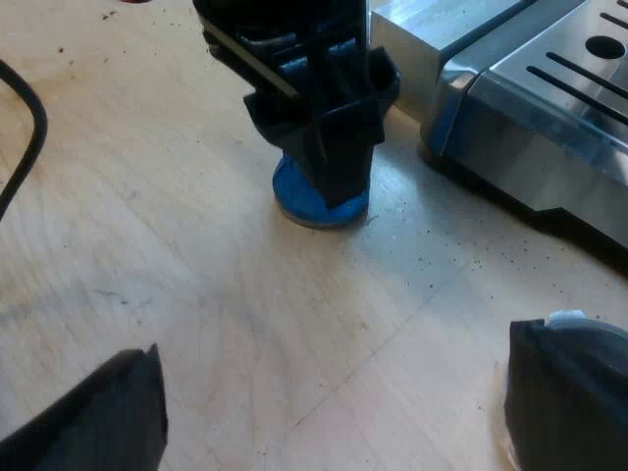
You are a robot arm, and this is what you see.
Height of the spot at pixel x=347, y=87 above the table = 12 cm
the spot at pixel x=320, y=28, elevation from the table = 12 cm
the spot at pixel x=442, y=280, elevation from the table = 0 cm
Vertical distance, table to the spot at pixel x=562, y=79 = 6 cm
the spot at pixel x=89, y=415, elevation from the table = 16 cm
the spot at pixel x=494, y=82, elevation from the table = 6 cm
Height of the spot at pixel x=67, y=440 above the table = 17 cm
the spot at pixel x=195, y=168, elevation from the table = 0 cm
